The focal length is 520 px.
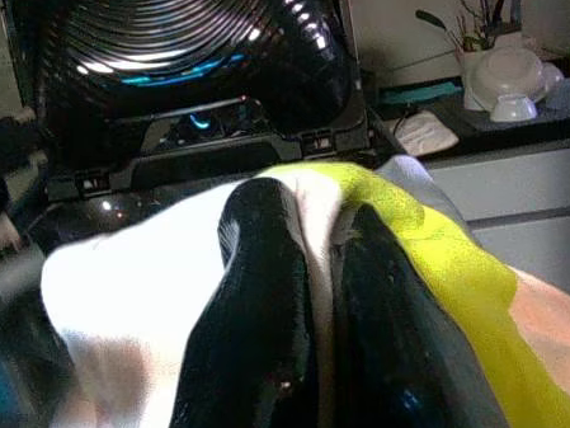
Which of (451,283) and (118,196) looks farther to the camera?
(118,196)

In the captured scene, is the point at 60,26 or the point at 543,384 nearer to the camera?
the point at 543,384

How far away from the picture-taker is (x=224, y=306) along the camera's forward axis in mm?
65

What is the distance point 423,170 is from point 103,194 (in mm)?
495

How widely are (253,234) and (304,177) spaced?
2.7cm

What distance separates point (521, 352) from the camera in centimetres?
9.9

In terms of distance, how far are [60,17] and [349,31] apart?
39.2 cm

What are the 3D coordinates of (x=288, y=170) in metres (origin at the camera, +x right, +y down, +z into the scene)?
(0.001, -0.009, 0.103)

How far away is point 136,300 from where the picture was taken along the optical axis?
0.105m

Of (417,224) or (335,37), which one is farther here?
(335,37)

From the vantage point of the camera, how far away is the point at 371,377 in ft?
0.197

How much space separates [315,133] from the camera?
689 millimetres

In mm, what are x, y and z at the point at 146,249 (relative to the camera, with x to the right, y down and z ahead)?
(-30, 7, 109)

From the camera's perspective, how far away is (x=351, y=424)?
6.4 cm

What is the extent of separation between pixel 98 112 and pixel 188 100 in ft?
0.442

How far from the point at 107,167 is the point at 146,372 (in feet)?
2.427

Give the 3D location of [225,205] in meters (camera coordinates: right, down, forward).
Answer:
(-0.011, -0.002, 0.094)

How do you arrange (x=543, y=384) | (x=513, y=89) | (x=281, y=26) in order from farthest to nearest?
(x=513, y=89) > (x=281, y=26) > (x=543, y=384)

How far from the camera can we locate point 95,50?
0.681m

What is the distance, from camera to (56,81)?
2.292ft

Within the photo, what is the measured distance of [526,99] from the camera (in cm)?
96.1

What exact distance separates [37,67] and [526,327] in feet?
2.422

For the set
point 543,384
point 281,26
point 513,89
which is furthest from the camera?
point 513,89
